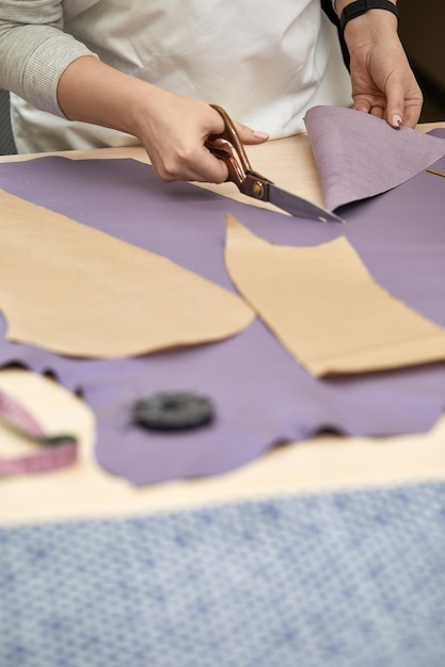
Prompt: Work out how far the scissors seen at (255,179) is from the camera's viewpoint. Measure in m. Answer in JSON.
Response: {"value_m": 1.62}

